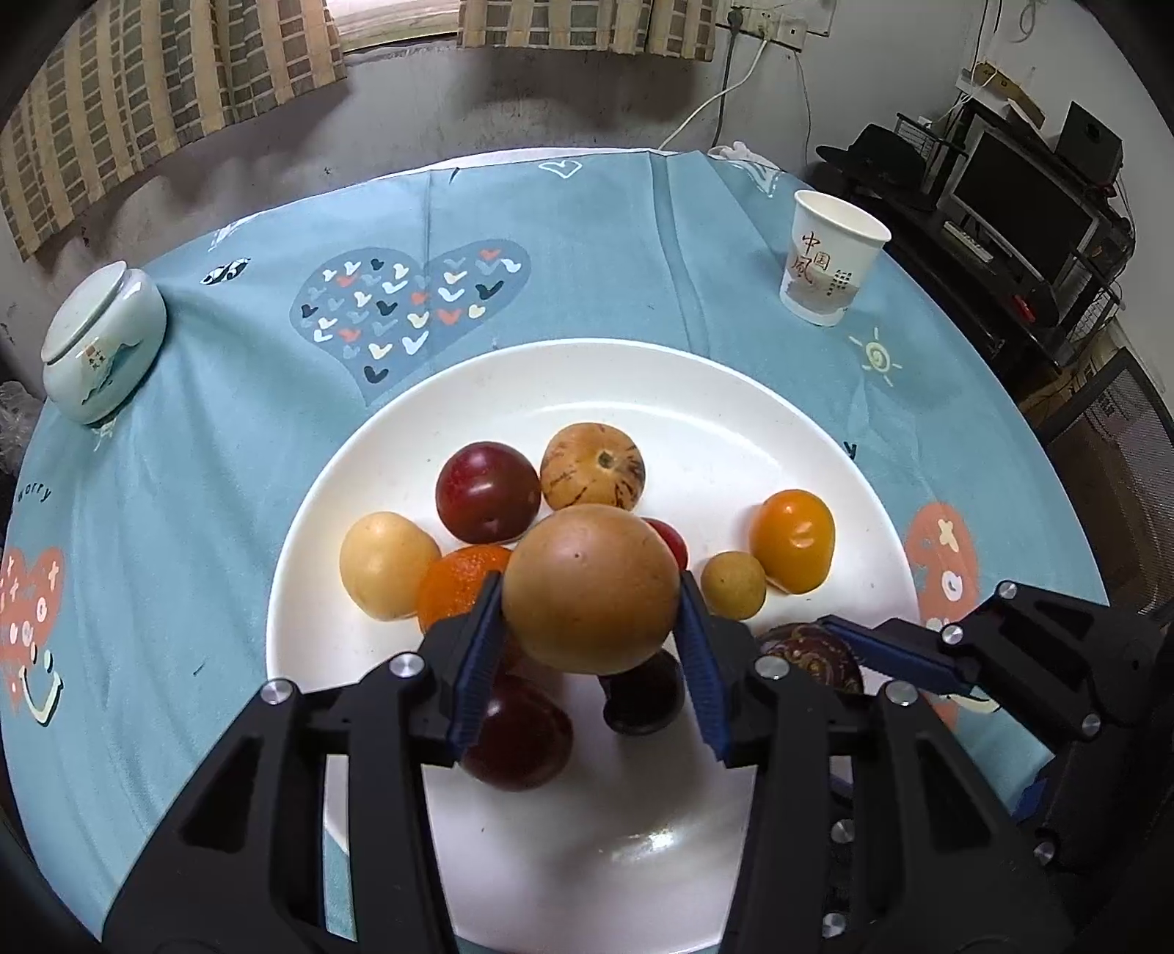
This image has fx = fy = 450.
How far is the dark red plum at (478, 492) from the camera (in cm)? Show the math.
Actual size ≈ 3.9 cm
Edge pixels: (435, 492), (541, 492)
Apparent size = 541 - 435 = 106 px
Depth = focal length * actual size / apparent size = 450 * 3.9 / 106 = 16.6 cm
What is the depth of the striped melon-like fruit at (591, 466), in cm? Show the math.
Actual size ≈ 4.0 cm
Edge pixels: (540, 466), (644, 467)
Apparent size = sqrt((644 - 540)^2 + (467 - 466)^2) = 104 px
Depth = focal length * actual size / apparent size = 450 * 4.0 / 104 = 17.3 cm
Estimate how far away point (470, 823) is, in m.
0.12
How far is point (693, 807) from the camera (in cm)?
12.9
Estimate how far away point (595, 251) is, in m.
0.30
